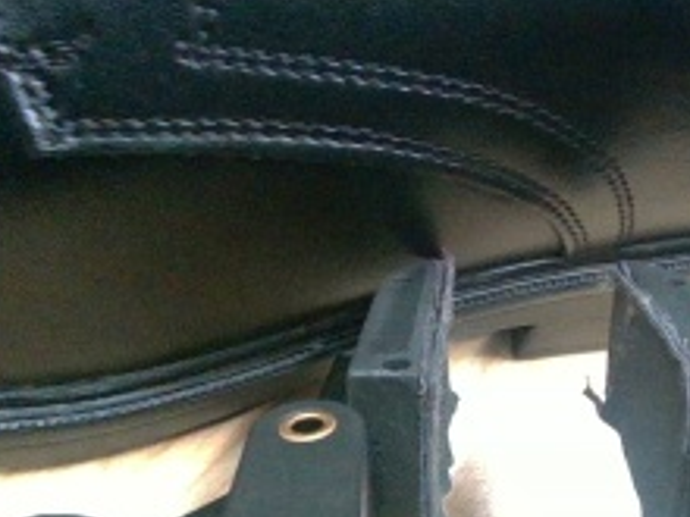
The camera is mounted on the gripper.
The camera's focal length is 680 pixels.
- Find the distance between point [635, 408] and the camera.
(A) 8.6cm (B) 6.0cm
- A
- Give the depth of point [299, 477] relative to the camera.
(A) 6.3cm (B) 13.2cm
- A
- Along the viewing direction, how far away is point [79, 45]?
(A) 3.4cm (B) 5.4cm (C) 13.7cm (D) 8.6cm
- D
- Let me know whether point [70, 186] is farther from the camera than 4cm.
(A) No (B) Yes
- B
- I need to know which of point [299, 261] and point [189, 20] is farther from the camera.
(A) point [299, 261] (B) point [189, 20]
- A
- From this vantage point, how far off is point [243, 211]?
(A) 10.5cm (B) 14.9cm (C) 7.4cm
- A
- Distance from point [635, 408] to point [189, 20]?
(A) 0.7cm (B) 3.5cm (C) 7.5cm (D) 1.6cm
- C
